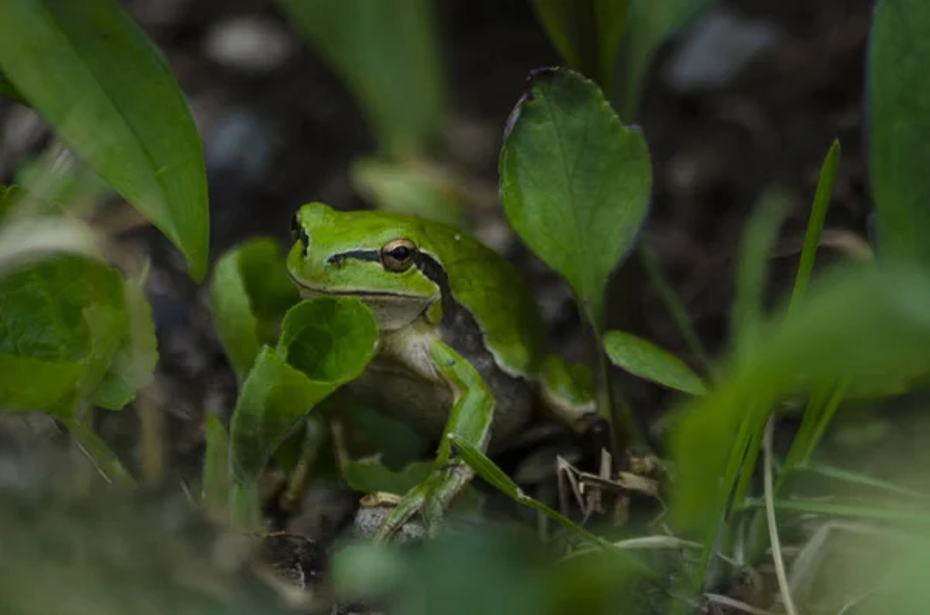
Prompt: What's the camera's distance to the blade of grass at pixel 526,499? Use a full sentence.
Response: The depth of the blade of grass at pixel 526,499 is 20.1 cm.

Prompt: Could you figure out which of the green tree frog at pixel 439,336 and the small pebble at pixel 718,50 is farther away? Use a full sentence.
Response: Between the green tree frog at pixel 439,336 and the small pebble at pixel 718,50, the one lying at greater depth is the small pebble.

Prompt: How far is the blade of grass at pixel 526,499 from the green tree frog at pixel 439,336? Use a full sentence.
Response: The distance of the blade of grass at pixel 526,499 from the green tree frog at pixel 439,336 is about 3.6 cm.

